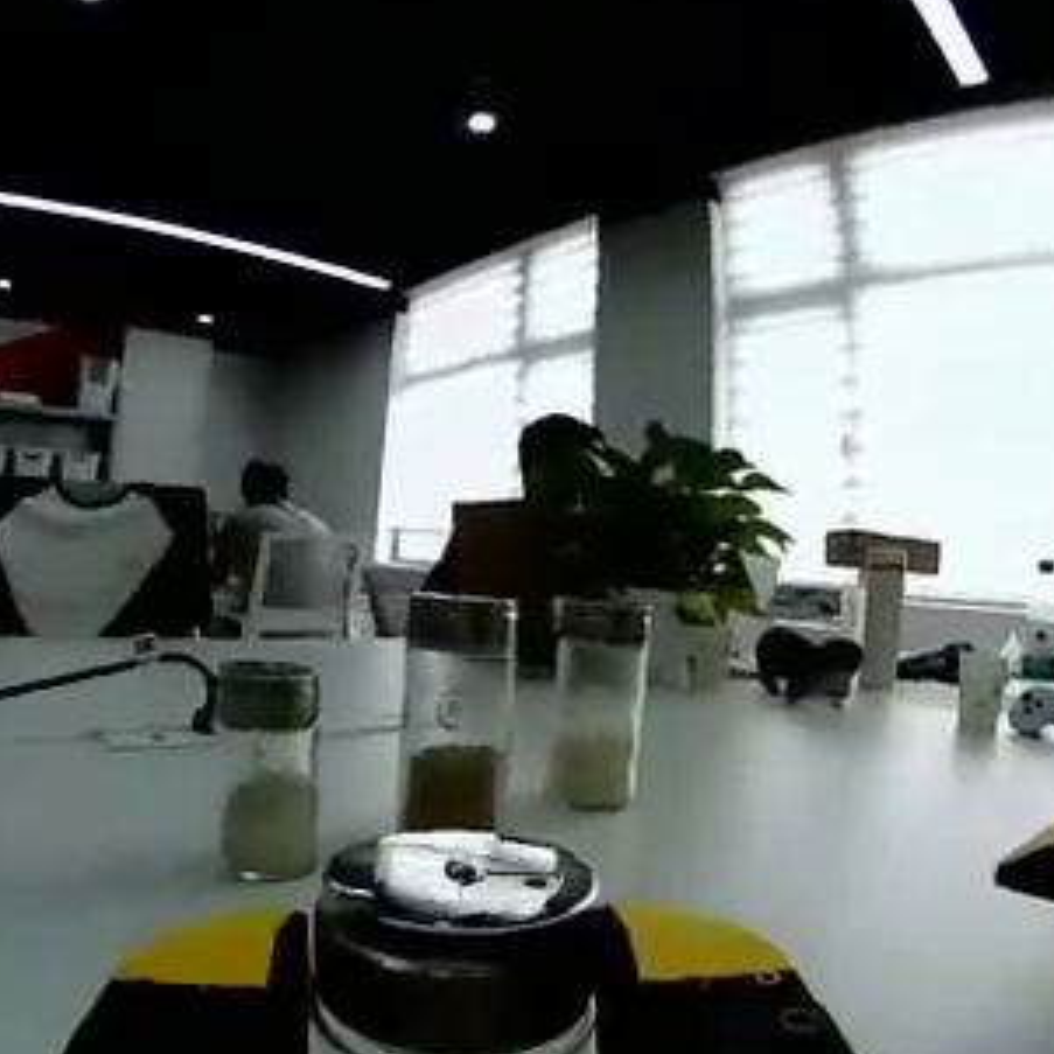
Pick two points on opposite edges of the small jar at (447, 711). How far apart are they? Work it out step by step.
Actual span ≈ 5.1 cm
Edge pixels: (403, 710), (508, 714)
Span in the image = √((508 - 403)² + (714 - 710)²) = 105 px
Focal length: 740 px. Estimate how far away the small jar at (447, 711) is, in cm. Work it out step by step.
Depth = focal length · actual span / span in the image = 740 · 5.1 / 105 = 35.9 cm
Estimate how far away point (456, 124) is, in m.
2.860
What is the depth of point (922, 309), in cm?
203.4
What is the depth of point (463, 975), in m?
0.091
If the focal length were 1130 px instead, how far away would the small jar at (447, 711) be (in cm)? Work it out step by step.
Depth = focal length · actual span / span in the image = 1130 · 5.1 / 105 = 54.9 cm
